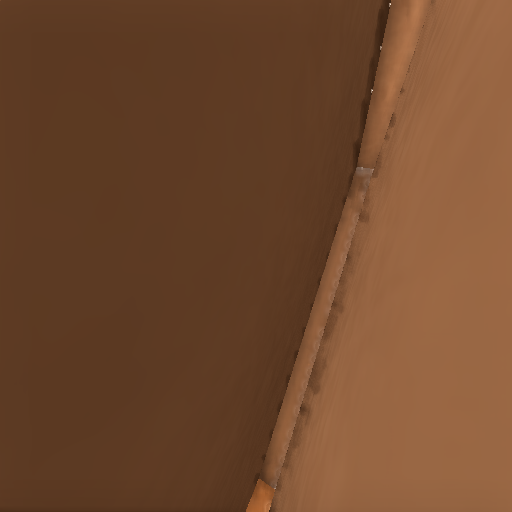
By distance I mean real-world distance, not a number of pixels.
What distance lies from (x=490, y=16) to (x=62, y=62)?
0.178m

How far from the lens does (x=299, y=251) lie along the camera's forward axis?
49.9cm

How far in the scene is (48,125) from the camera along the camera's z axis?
66 millimetres

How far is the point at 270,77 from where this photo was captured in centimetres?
17.3

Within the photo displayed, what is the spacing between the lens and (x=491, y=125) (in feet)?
0.229

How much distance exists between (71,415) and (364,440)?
0.428ft

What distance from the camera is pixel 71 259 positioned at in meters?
0.082

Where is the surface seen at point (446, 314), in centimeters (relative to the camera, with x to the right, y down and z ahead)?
(5.4, 1.6, 6.2)

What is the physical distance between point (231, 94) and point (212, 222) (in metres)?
0.080

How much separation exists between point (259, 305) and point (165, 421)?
7.06 inches

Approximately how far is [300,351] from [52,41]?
5.573ft

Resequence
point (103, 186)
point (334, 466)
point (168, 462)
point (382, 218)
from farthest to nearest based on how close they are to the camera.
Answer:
point (382, 218) > point (168, 462) > point (334, 466) > point (103, 186)

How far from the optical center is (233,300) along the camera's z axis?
232mm

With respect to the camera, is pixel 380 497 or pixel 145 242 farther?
pixel 145 242

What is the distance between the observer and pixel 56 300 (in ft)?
0.265

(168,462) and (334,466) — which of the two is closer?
(334,466)

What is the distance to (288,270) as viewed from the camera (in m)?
0.447

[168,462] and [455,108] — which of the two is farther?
[168,462]

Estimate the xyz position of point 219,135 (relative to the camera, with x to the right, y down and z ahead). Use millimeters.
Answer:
(-23, -75, 137)

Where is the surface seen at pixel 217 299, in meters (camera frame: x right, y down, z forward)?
(-0.034, 0.039, 0.198)

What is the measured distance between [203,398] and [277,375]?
0.639 m

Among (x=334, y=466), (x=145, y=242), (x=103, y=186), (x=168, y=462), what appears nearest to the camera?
(x=103, y=186)

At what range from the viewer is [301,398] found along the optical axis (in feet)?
4.901
